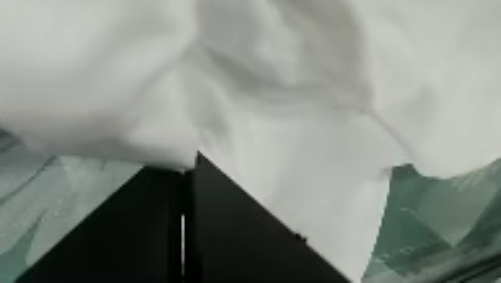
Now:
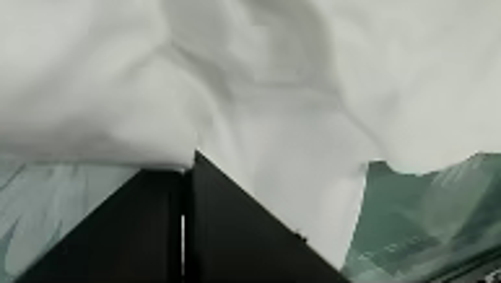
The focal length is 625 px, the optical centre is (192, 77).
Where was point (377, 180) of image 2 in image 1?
[400, 184]
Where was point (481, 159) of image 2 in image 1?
[500, 164]
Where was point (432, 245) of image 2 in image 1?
[443, 248]
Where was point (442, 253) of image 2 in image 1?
[454, 256]
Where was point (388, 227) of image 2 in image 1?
[404, 230]
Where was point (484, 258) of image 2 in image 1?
[492, 262]
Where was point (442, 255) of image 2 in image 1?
[453, 259]
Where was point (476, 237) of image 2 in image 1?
[487, 241]
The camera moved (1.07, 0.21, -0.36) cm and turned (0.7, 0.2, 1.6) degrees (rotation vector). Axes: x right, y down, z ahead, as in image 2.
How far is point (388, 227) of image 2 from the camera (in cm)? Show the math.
In image 1: (404, 230)
Lens distortion: small
Without the rotation = (404, 230) rotated by (-0.7, -0.2, -1.6) degrees = (407, 232)
Disparity in x = 407 - 388 = 19 px
Pixels from centre = 407 - 192 = 215 px
Depth = (focal length · move right - pixels from centre · move ahead) / disparity = (625 · 1.07 - 215 · (-0.36)) / 19 = (668.75 - (-77.4)) / 19 = 746.15 / 19 = 39.3 cm
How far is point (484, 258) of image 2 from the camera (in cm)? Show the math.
In image 1: (492, 262)
Lens distortion: small
Without the rotation = (492, 262) rotated by (-0.7, -0.2, -1.6) degrees = (496, 262)
Disparity in x = 496 - 484 = 12 px
Pixels from centre = 496 - 192 = 304 px
Depth = (focal length · move right - pixels from centre · move ahead) / disparity = (625 · 1.07 - 304 · (-0.36)) / 12 = (668.75 - (-109.44)) / 12 = 778.19 / 12 = 64.8 cm
